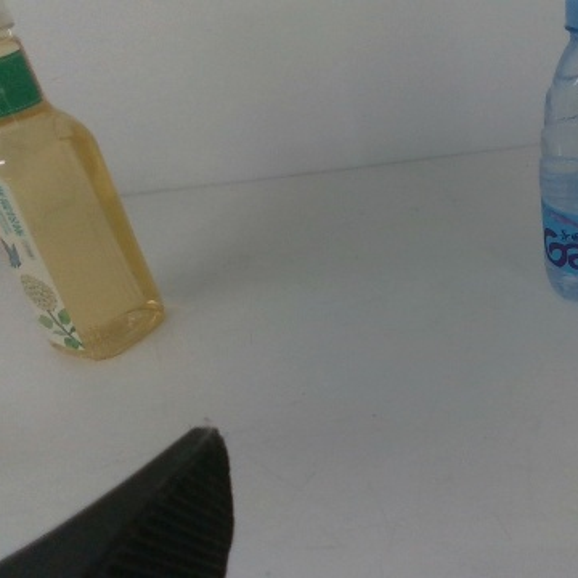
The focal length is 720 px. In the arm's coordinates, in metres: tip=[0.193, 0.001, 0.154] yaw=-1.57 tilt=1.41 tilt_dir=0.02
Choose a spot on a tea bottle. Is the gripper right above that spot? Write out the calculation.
Tea bottle: pixel (48, 209)
Going straight down, the gripper lands: below the picture
Error right in the picture: about -0.204 m
Error up in the picture: about 0.266 m
Picture right, in the arm's axes = (cos(yaw), sin(yaw)) = (cos(-1.57), sin(-1.57)) = (0.001, -1.000)
Picture up, in the arm's axes = (-sin(yaw), cos(yaw)) = (1.000, 0.001)
Move = error right * picture right + error up * picture up = -0.204 * (0.001, -1.000) + 0.266 * (1.000, 0.001) = (0.266, 0.204) m
New position = tip + move = (0.193, 0.001) + (0.266, 0.204) = (0.459, 0.205) m
Length of the move = sqrt(0.266^2 + 0.204^2) = 0.335 m
Lined up (within 0.02 m)? 0.335 >= 0.02, so no
